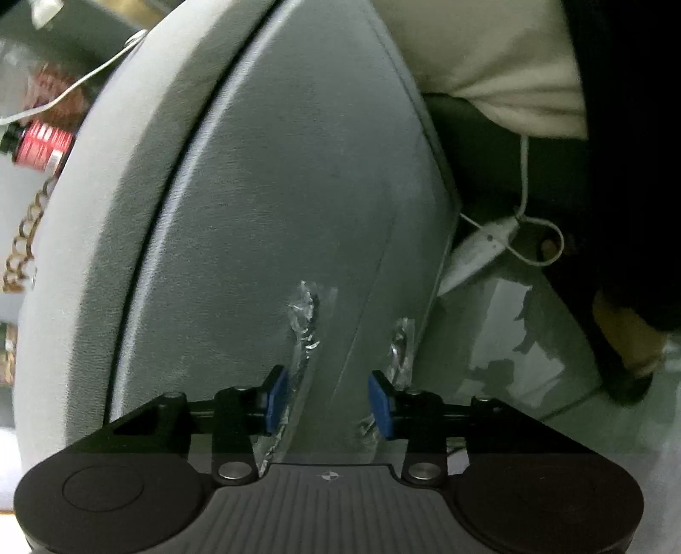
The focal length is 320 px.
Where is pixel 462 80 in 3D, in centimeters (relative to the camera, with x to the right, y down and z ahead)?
(12.5, -20.6, 21.6)

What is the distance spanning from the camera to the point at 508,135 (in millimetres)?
248

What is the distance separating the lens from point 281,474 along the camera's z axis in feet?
0.207

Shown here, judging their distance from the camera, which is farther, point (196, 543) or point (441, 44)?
point (441, 44)

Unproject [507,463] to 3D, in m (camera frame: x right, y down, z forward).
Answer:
(0.042, 0.034, 0.060)

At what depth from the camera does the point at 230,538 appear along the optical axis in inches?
1.75

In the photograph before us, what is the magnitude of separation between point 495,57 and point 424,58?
0.065 meters

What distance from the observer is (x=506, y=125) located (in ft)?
0.763

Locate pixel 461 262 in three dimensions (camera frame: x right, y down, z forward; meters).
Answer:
(0.192, -0.069, 0.417)

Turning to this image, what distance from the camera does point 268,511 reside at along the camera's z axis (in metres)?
0.052

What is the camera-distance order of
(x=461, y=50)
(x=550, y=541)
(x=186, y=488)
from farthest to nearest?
(x=461, y=50)
(x=186, y=488)
(x=550, y=541)

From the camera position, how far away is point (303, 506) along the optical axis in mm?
54

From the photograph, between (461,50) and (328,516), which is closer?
(328,516)

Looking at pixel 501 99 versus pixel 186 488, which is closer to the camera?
pixel 186 488

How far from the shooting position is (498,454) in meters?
0.063

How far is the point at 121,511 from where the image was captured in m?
0.046

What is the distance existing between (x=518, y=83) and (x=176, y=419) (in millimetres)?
310

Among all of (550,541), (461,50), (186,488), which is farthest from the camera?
(461,50)

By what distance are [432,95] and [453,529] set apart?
1.129 feet

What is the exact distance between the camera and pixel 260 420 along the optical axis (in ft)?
0.327

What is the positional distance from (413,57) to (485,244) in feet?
0.913

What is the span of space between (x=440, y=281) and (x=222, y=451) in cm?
40.0

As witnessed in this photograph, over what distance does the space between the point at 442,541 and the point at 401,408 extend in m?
0.059
